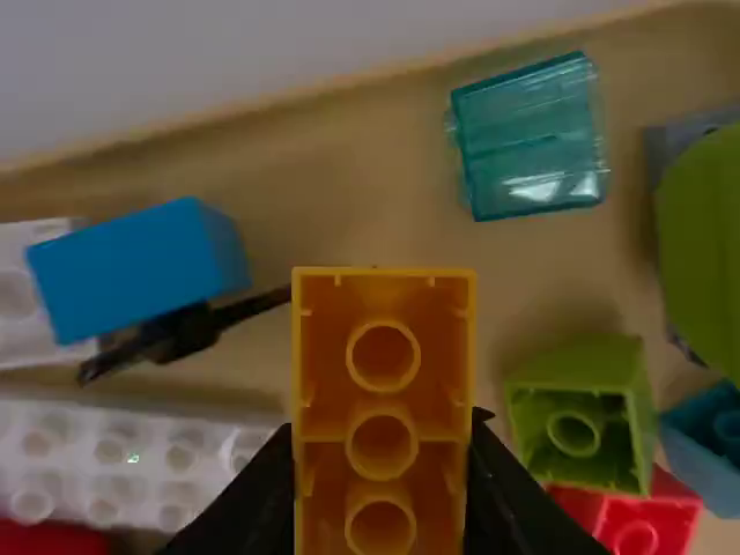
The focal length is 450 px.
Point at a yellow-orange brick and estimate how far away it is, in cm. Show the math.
Location: (383, 393)
Endpoints: (293, 411), (471, 411)
Size in the image = 471 - 293 = 178 px
Real size: about 3.2 cm
Distance from the camera = focal length * real size / size in the image = 450 * 3.2 / 178 = 8.1 cm
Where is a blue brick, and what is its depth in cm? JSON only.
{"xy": [138, 267], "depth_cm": 9.0}
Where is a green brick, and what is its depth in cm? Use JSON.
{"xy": [584, 415], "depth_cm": 11.4}
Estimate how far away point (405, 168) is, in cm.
12.1
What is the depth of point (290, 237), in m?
0.120
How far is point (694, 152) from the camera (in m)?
0.099
